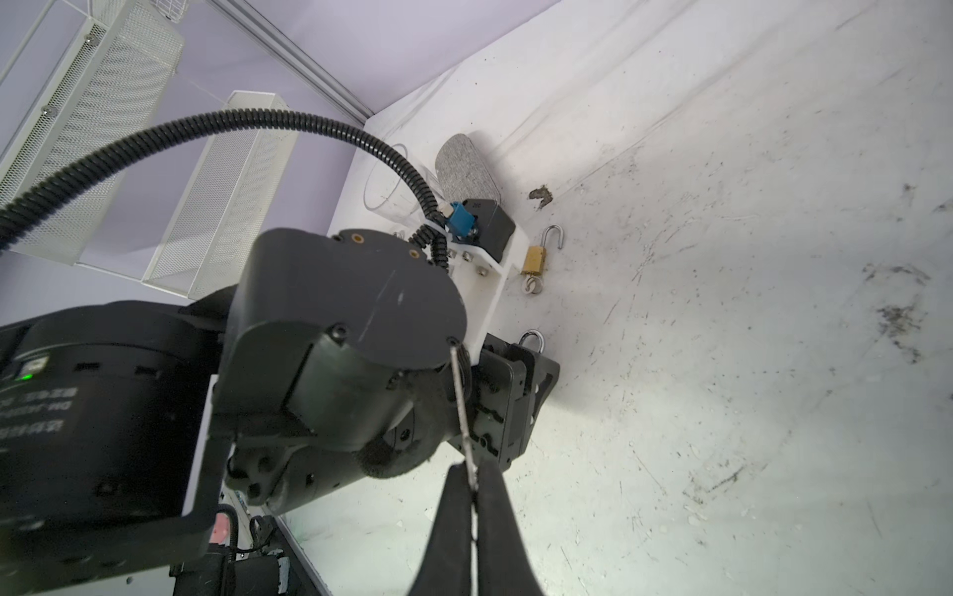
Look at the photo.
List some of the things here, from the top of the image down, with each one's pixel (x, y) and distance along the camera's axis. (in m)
1. gray fabric object: [462, 174]; 0.389 m
2. white mesh shelf: [205, 248]; 0.567 m

